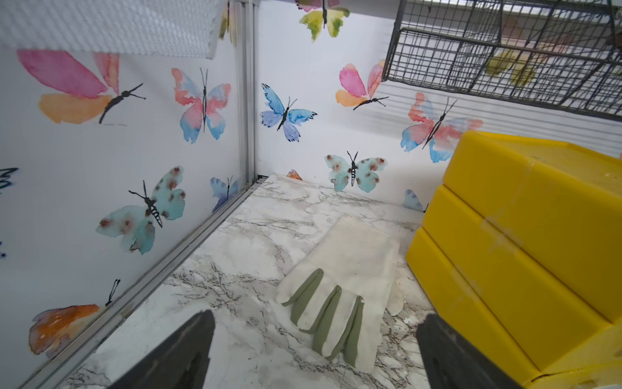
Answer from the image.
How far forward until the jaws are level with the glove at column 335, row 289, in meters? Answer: Still 0.163 m.
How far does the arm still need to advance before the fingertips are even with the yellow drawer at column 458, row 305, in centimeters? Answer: Estimated 12.4 cm.
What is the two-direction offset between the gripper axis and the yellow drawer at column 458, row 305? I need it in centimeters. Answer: Go 18.1 cm to the right and 14.7 cm down.
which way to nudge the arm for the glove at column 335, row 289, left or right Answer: That's right.
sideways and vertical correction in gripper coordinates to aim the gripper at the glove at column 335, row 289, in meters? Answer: Aligning the claw with the glove at column 335, row 289 in the end effector's frame takes 0.032 m to the right and 0.164 m down.
